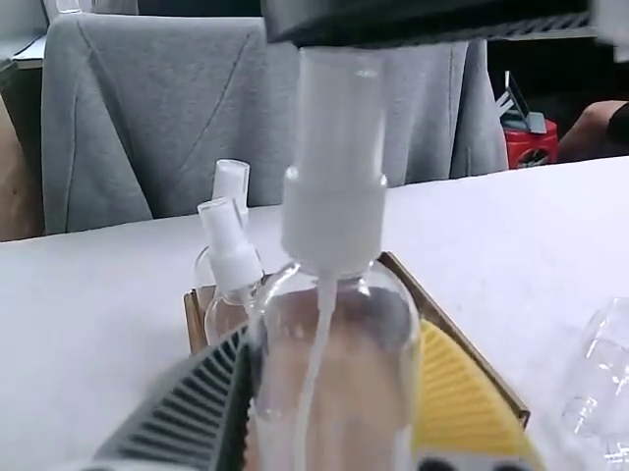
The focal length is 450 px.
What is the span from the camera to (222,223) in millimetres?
187

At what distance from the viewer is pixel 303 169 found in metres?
0.080

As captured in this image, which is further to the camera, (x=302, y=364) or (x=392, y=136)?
(x=392, y=136)

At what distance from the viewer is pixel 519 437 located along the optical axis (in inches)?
3.15

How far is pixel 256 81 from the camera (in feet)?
1.329

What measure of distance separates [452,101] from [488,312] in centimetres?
24.4

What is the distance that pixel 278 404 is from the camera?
0.324ft

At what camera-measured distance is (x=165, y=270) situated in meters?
0.365

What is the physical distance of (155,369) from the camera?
29.6 centimetres

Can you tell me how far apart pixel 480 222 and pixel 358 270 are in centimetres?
35.3

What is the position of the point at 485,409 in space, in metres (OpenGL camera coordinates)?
(0.034, -0.033, -0.084)

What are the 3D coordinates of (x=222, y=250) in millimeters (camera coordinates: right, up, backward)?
(-34, -8, -187)

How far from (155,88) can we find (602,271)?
40.8 centimetres

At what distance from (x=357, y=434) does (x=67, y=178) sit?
1.322 feet

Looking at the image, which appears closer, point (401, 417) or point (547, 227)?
point (401, 417)

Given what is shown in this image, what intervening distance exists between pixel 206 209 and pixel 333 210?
0.384 ft

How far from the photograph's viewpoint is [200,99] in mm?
409

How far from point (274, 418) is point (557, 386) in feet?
0.792

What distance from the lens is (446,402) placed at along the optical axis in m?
0.088

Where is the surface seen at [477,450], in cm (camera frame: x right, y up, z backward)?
(3.0, -3.7, -7.6)

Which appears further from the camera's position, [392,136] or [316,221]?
[392,136]
